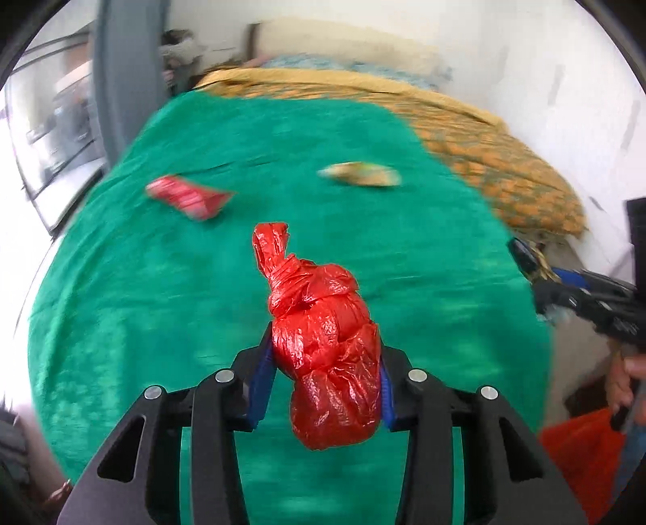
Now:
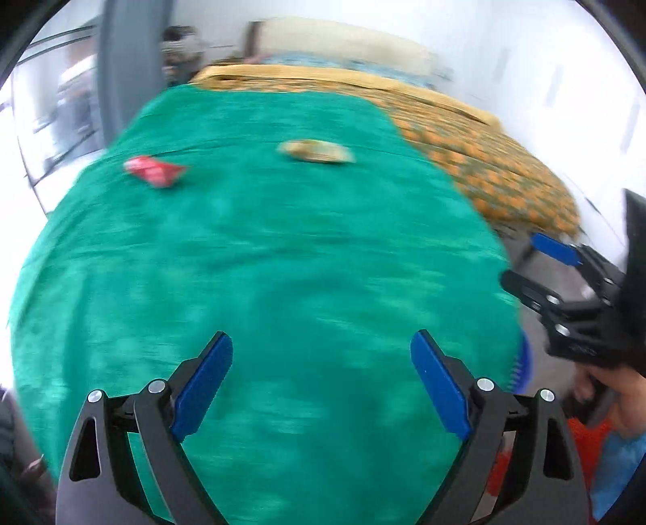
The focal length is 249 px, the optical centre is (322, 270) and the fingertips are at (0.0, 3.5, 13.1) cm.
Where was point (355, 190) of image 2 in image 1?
[412, 220]
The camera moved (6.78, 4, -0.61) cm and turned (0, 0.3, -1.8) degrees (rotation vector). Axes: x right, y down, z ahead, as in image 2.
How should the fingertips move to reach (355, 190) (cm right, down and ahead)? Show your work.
Same point in image 1: (412, 220)
Lens distortion: too large to triangulate
Depth ~ 28.8 cm
Right of the camera ~ 4.0 cm
Down from the camera ~ -9.6 cm
Offset = (right, down, depth) - fingertips = (4.0, -9.6, 28.8) - (0.0, 3.5, 13.1) = (4.0, -13.1, 15.7) cm
Would the fingertips close on that exact spot? no
